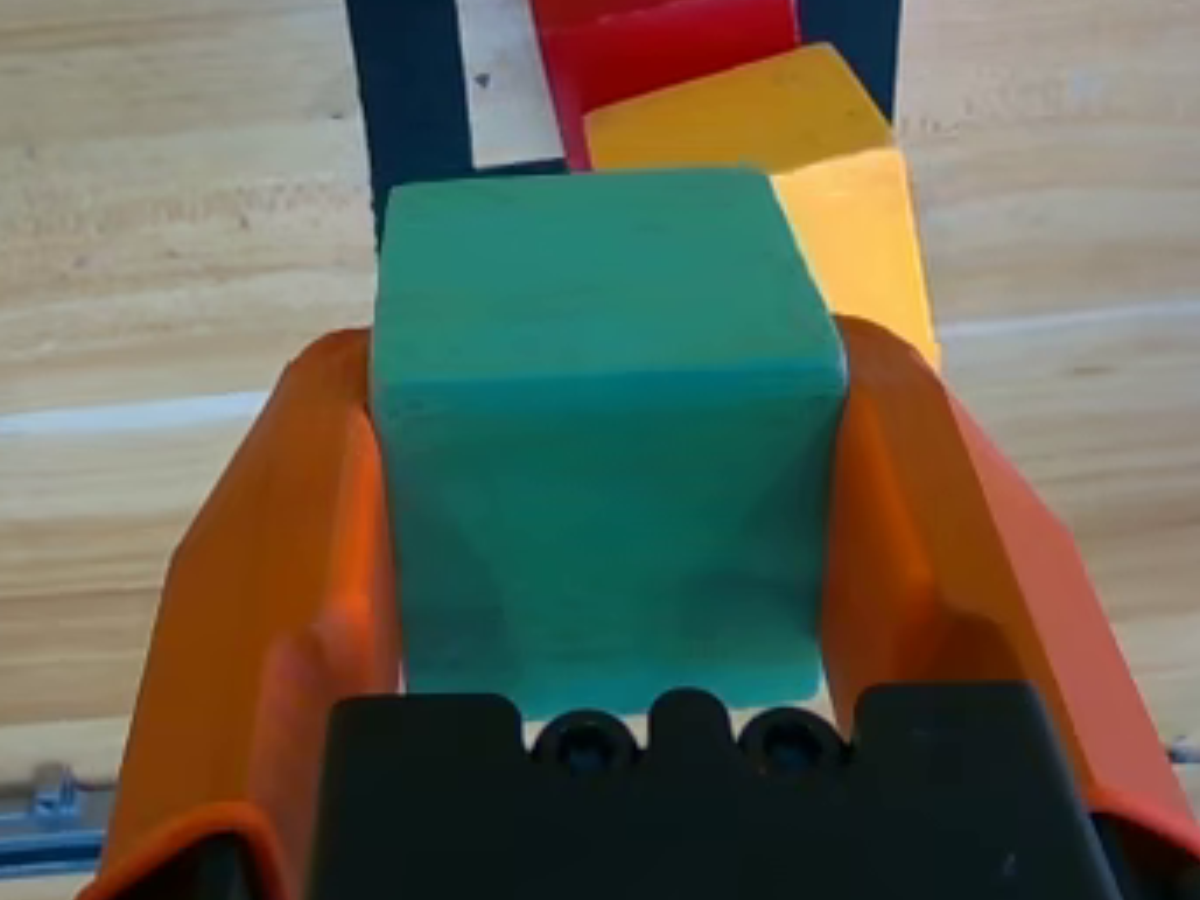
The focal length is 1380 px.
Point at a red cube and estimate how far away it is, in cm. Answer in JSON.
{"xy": [648, 8], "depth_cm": 21.0}
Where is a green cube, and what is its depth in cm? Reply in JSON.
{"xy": [610, 372], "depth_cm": 12.0}
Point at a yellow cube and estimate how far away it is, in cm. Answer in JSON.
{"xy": [788, 113], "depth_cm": 19.2}
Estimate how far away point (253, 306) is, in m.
0.28
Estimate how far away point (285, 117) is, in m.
0.26
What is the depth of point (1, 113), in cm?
25.8
